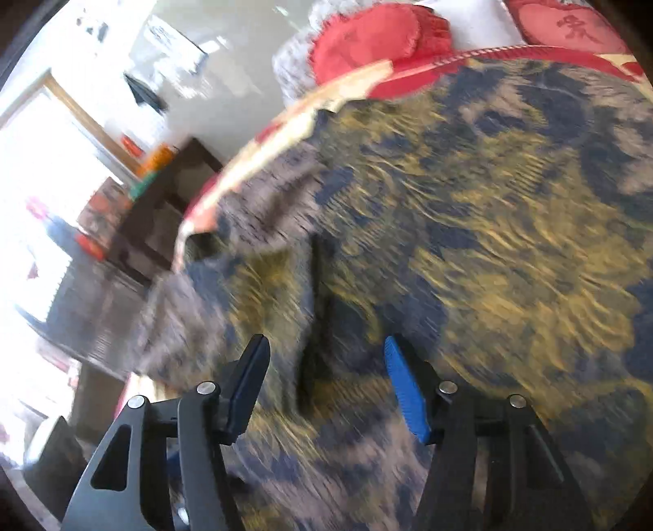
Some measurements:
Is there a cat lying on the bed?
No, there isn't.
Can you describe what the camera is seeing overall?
The view is tilted over a bed spread with a dark blue and gold patterned cloth, with red and white pillows at the far end. Black gripper parts reach in from the bottom edge. On the left are a shiny floor, dark furniture with colorful items and a bright opening.
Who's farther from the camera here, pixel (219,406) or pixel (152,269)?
pixel (152,269)
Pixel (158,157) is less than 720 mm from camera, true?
no
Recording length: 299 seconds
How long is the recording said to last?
299 seconds
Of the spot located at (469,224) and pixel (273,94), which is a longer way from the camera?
pixel (273,94)
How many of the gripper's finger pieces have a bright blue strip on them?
Just one finger piece has a bright blue strip.
